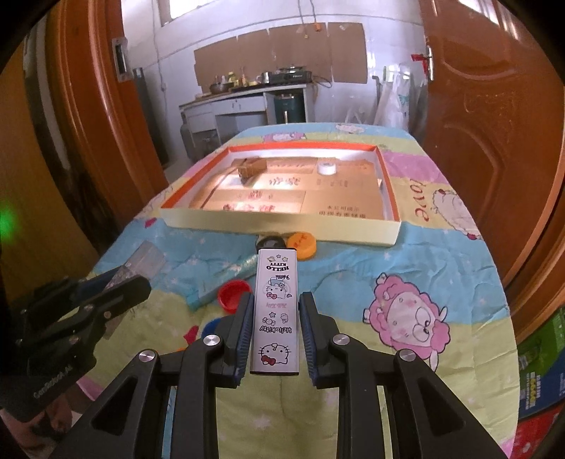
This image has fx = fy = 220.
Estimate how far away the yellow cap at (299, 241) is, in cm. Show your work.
Physical size ≈ 3.1 cm
Endpoints: (293, 233), (312, 256)
Size in pixels = sqrt((312 - 293)^2 + (256 - 233)^2) = 30 px
Depth = focal length * physical size / size in pixels = 220 * 3.1 / 30 = 22.7 cm
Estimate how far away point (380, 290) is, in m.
0.173
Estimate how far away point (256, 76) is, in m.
1.730
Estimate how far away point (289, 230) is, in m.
0.230
